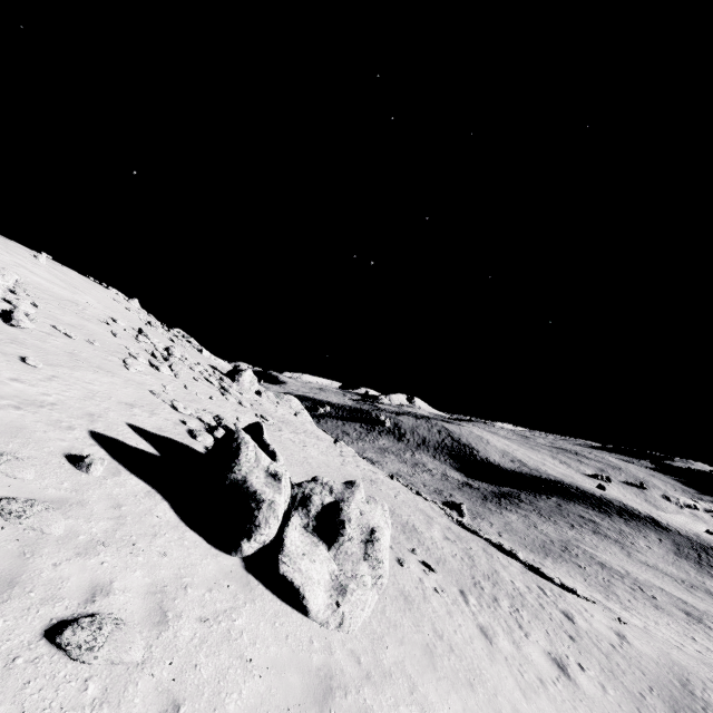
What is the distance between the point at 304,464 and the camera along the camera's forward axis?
2111cm

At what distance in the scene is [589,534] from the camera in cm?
5559

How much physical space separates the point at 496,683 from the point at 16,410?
1454cm

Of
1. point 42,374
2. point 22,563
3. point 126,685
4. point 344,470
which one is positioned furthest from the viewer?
point 344,470

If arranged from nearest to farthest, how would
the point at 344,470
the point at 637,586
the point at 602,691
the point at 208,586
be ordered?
the point at 208,586
the point at 602,691
the point at 344,470
the point at 637,586

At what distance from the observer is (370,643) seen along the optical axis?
8.50 metres

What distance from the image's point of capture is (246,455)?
984 centimetres

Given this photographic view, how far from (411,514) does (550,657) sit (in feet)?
33.8

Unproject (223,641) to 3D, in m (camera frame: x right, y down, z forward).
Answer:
(-2.33, 4.98, 6.24)

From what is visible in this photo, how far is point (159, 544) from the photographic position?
24.6ft

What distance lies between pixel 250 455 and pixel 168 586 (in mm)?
3633

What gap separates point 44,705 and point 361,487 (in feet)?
27.4

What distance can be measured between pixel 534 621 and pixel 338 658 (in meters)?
12.4

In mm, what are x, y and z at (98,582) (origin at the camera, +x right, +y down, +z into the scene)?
(-4287, 3750, 5926)

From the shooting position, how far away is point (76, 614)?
5.26 m

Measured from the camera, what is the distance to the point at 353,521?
34.1 ft

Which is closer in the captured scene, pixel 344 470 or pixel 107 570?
pixel 107 570

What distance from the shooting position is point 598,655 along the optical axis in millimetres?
14773

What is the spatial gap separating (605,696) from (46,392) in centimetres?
2061

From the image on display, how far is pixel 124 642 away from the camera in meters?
5.12

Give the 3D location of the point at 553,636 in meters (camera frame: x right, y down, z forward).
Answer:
(8.11, 11.56, 14.70)

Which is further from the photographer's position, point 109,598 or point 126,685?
point 109,598
